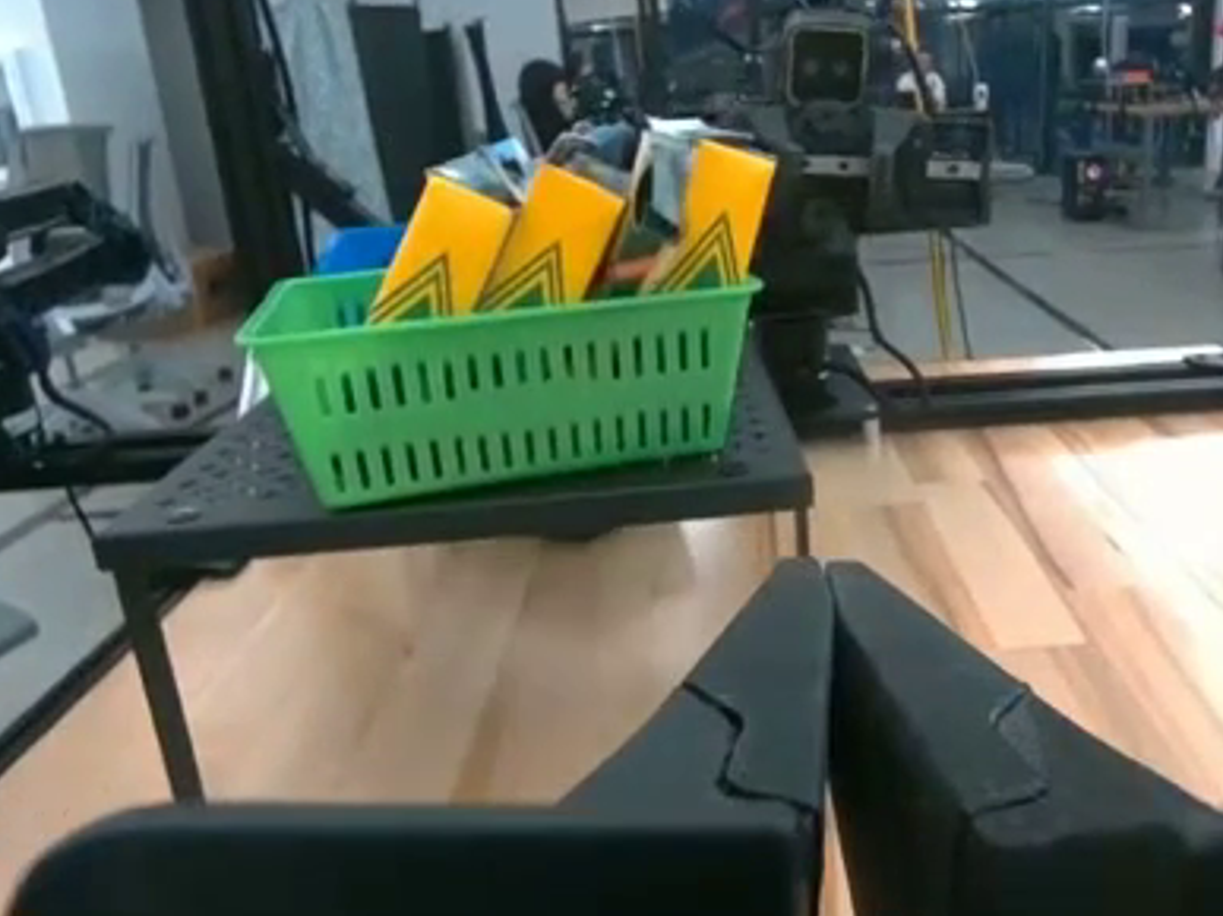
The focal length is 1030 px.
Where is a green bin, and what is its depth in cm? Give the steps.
Pixel: (548, 390)
Edges: (272, 398), (741, 355)
Apparent size = sqrt((741 - 272)^2 + (398 - 355)^2) = 471 px
Actual size: about 13.6 cm
Distance from the camera = focal length * actual size / apparent size = 1030 * 13.6 / 471 = 29.7 cm
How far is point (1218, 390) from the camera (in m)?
0.766
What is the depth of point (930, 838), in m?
0.066
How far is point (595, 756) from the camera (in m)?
0.410
